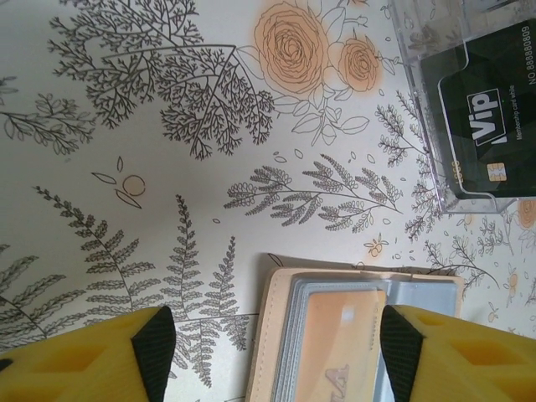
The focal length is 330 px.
1. The orange card at 335,347 vs. the black card at 481,117: which is farther from the gripper fingertips?
The black card
2. gripper needs to avoid the flat tan leather-like card holder at 335,280 — move left or right?
Left
3. Starting from the flat tan leather-like card holder at 335,280, which way in the image do you go to reach the orange card at 335,347: up or down?
Down
4. Does forward motion of 3cm put the gripper's fingertips on the far side of the point level with the flat tan leather-like card holder at 335,280? Return a boolean.
False
